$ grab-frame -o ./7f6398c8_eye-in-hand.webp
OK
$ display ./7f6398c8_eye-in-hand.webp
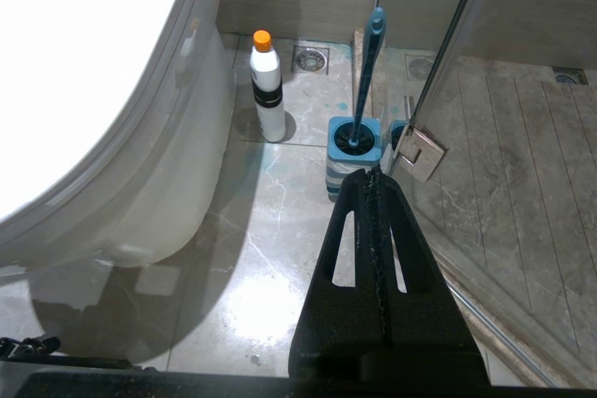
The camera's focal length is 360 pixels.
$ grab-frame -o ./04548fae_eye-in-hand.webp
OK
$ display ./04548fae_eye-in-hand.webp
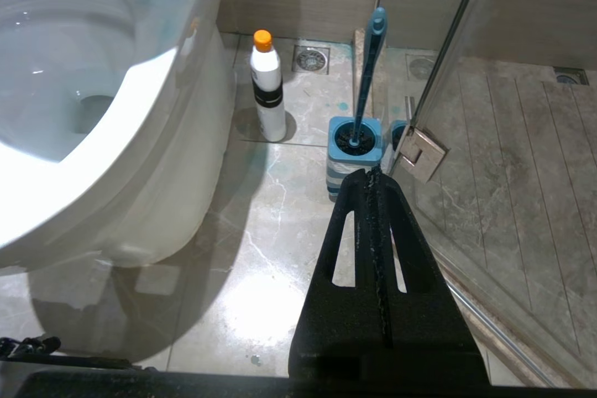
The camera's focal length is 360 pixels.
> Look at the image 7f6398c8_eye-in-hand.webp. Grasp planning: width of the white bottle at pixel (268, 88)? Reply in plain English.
To fit around the white bottle at pixel (268, 88), the fingers should spread 0.053 meters.
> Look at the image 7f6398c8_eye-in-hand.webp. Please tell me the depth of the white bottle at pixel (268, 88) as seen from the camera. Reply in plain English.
The distance between the camera and the white bottle at pixel (268, 88) comes out to 0.645 meters.
